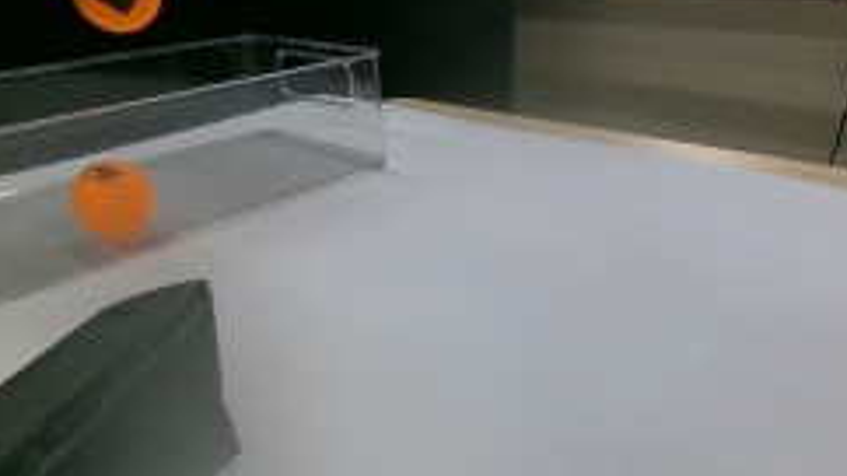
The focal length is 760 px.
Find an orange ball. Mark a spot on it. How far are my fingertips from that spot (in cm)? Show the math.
Where the fingertips would meet: at (566, 302), depth ≈ 11.2 cm
Orange ball: at (113, 194), depth ≈ 37.8 cm
Forward = object depth − fingertip depth = 37.8 − 11.2 = 26.6 cm
Right of the fingertips ≈ -20.5 cm
Down from the fingertips ≈ -3.8 cm
Total distance = √(forward² + right² + down²) = √(26.6² + (-20.5)² + (-3.8)²) = 33.8 cm
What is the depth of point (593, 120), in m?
1.90
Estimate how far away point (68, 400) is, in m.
0.06
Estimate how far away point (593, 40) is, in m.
1.83
